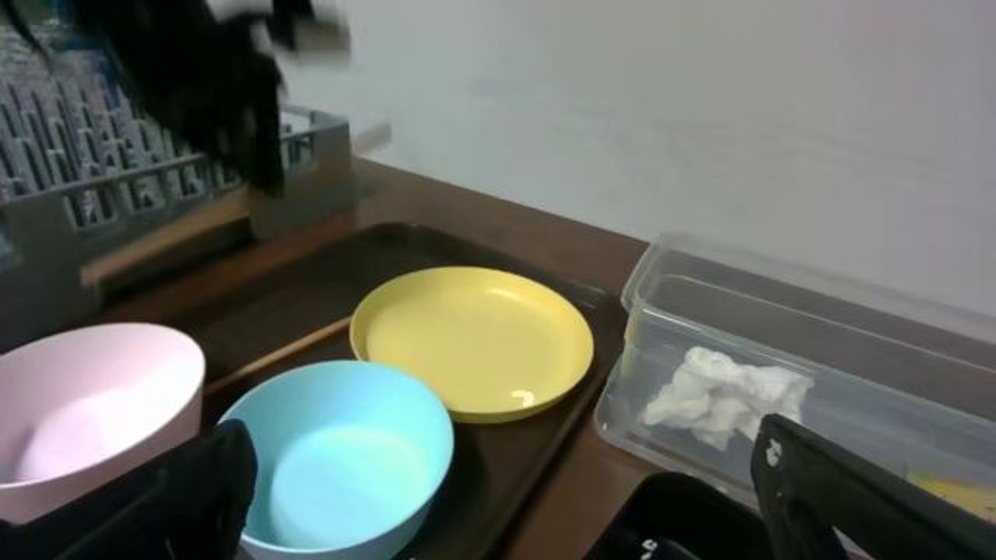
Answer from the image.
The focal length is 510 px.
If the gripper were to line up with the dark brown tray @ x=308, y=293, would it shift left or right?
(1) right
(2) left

2

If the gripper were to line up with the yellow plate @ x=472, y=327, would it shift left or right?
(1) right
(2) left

2

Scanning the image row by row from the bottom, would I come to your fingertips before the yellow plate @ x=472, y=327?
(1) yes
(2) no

1

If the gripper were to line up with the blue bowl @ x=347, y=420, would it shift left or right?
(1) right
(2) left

2

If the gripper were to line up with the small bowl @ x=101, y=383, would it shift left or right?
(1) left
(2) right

1

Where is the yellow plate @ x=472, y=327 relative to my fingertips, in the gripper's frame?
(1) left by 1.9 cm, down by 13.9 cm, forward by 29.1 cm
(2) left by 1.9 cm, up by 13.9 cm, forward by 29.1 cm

1

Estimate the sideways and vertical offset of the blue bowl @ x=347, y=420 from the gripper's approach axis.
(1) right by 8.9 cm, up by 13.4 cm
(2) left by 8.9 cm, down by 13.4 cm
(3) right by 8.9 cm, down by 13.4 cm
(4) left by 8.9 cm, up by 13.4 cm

2

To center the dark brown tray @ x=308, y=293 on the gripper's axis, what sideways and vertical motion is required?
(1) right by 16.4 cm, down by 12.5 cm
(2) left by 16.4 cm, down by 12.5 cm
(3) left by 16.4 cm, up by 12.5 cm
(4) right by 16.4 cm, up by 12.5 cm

2

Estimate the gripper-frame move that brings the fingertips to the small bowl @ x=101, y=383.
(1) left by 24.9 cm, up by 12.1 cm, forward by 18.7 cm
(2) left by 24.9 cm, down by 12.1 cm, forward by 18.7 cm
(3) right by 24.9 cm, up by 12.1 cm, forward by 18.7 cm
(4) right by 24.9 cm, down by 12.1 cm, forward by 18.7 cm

2

